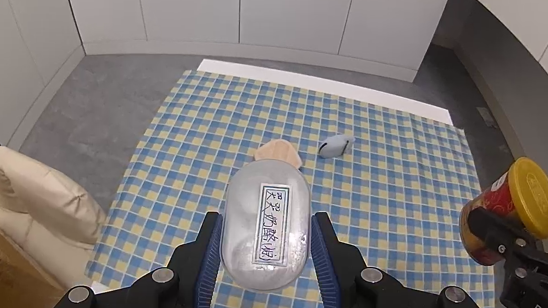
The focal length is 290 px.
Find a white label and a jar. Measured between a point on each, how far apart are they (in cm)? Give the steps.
White label: at (272, 228), depth: about 11.3 cm
Jar: at (501, 198), depth: about 12.6 cm
Offset across the image: about 13.8 cm
Depth offset = 12.6 - 11.3 = 1.3 cm
Total distance = sqrt(offset across the image^2 + depth offset^2) = sqrt(13.8^2 + 1.3^2) = 13.9 cm
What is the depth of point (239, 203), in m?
0.12
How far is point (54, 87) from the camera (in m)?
1.13
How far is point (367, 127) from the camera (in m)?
0.48
